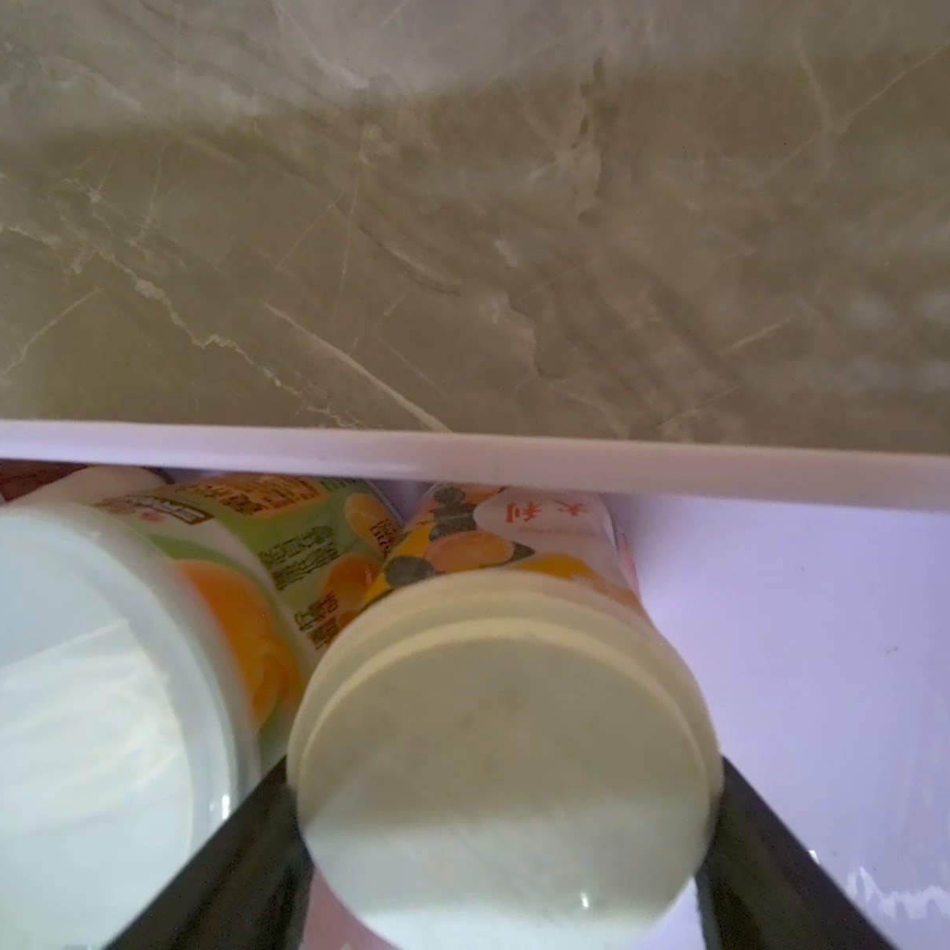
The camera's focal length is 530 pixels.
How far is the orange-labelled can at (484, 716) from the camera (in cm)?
7.2
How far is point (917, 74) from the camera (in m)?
0.125
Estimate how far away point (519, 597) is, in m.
0.070
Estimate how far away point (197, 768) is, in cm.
8.7
